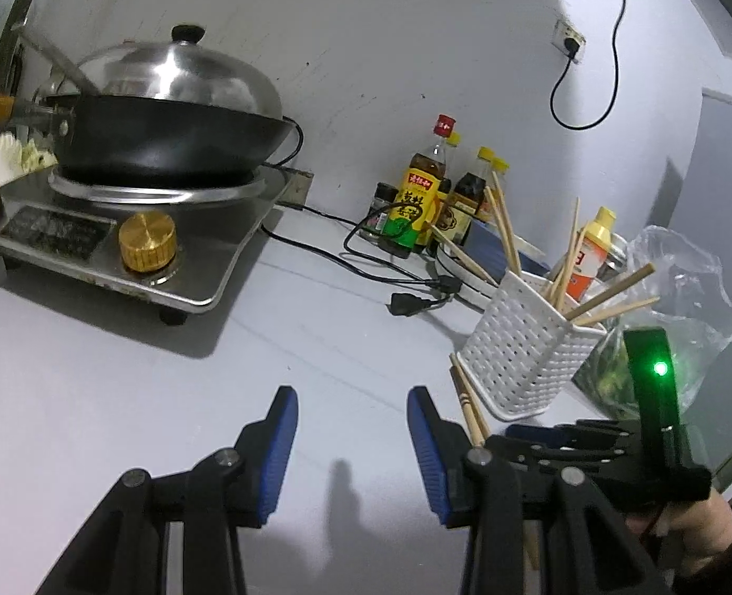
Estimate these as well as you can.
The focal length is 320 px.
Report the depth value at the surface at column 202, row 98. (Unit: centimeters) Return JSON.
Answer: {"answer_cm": 22.3}
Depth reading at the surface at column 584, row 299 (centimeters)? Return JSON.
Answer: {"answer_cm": 40.2}
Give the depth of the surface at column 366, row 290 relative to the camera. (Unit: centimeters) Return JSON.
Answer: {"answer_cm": 41.0}
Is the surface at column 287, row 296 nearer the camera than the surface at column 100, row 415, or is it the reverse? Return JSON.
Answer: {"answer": "surface at column 100, row 415"}
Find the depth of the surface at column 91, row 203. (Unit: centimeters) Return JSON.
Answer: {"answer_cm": 19.3}
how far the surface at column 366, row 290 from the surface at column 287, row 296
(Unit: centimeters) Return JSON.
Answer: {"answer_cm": 11.5}
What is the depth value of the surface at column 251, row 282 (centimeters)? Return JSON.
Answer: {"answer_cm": 32.9}
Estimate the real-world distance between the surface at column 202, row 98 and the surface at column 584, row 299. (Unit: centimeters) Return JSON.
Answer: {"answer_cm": 53.6}
